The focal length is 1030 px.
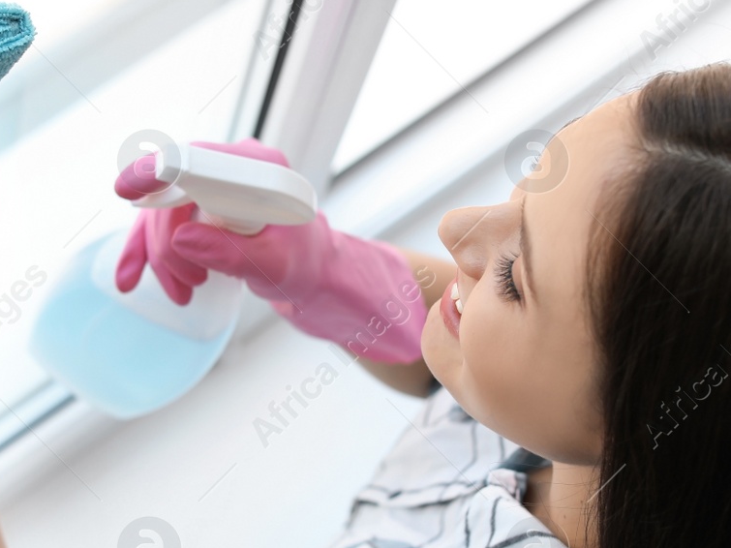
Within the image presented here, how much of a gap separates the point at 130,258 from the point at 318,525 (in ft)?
1.23

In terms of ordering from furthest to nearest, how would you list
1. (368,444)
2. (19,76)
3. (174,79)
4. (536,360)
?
(368,444) > (174,79) > (19,76) > (536,360)

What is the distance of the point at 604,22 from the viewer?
1.15 metres

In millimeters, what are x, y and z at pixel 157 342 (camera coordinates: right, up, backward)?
(-154, -51, -754)

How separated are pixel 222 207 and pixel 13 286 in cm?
22

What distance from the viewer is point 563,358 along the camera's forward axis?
532 mm

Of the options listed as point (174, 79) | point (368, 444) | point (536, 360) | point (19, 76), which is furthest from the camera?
point (368, 444)

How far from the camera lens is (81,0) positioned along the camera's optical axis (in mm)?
630

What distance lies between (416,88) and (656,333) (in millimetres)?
595

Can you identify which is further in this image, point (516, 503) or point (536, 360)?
point (516, 503)

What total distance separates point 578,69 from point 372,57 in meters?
0.34

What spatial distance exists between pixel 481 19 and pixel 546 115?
0.13 m

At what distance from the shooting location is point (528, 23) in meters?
1.10

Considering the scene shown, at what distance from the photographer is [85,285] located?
0.71m

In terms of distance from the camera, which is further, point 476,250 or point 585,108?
point 585,108

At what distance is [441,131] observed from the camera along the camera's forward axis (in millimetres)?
1097

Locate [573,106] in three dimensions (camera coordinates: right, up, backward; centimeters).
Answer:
(22, 17, -110)

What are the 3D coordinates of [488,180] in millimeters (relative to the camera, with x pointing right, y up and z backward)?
(129, 97, -1093)

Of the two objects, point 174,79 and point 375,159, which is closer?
point 174,79

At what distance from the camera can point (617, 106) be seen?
1.79ft

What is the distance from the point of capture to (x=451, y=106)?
1.10 meters

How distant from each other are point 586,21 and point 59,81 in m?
0.67

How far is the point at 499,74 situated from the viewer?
1.12 m
